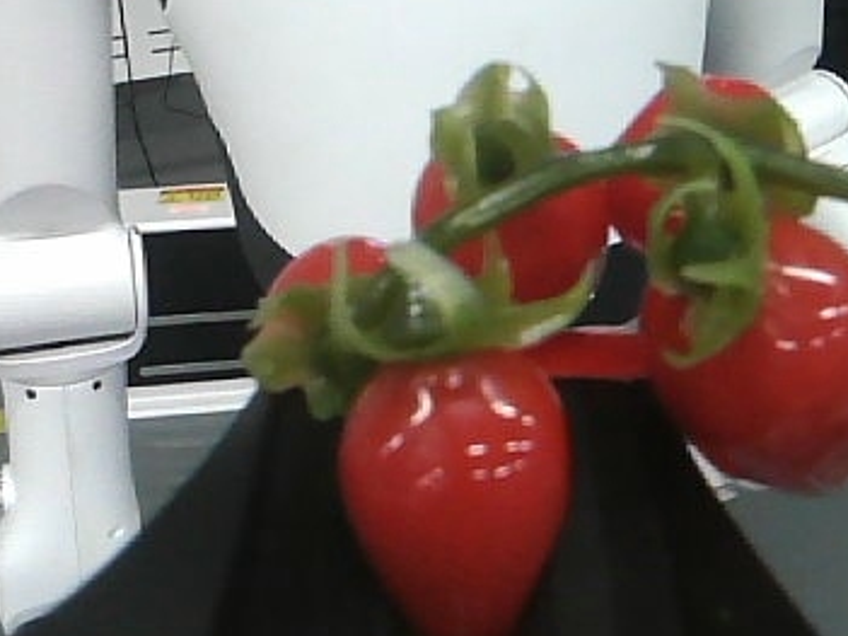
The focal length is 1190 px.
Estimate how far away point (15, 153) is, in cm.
63.6
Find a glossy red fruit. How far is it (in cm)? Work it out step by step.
Pixel: (452, 448)
Edges: (351, 515), (564, 515)
Size in the image = 564 - 351 = 213 px
Physical size ≈ 1.6 cm
Distance = focal length * physical size / size in the image = 1190 * 1.6 / 213 = 8.9 cm
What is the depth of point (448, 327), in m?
0.09
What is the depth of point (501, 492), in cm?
8.8
